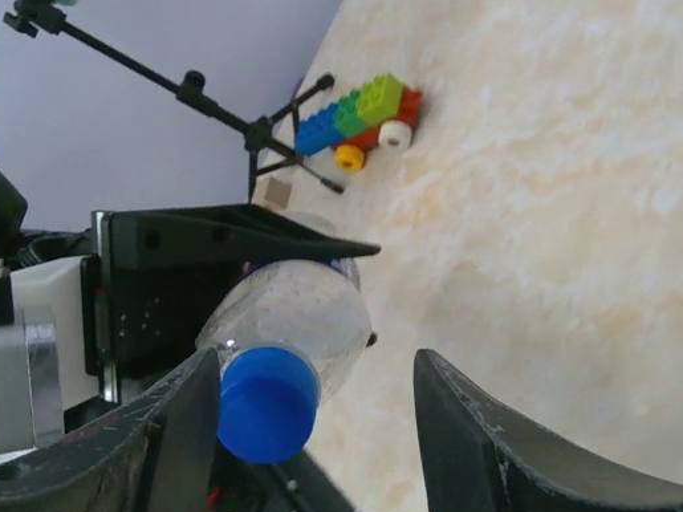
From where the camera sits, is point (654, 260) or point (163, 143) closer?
point (654, 260)

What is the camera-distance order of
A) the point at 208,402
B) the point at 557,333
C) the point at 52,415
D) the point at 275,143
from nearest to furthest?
the point at 208,402
the point at 52,415
the point at 557,333
the point at 275,143

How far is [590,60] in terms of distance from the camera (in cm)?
37.6

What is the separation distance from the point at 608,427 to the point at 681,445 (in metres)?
0.03

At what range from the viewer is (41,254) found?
0.27 metres

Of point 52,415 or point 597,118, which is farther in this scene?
point 597,118

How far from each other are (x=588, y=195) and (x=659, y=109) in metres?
0.06

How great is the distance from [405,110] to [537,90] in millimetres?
121

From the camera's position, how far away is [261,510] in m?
0.45

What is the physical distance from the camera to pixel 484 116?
0.44m

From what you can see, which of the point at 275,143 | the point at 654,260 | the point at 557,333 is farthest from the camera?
the point at 275,143

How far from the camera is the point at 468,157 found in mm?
434

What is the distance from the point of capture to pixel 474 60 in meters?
0.48

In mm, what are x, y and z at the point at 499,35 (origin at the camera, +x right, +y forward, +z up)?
(126, 463, 175)

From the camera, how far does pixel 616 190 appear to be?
12.65 inches

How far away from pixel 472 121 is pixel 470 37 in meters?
0.10

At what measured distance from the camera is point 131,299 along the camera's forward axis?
9.14 inches

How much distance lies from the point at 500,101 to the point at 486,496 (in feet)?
1.28

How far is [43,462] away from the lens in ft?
0.25

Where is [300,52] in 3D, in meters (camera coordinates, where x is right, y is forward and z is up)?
(-0.058, 0.814, 0.285)

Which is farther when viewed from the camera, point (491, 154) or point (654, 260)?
point (491, 154)

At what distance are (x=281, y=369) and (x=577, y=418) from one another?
0.19m

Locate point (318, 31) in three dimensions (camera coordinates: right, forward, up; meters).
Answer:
(-0.032, 0.819, 0.316)
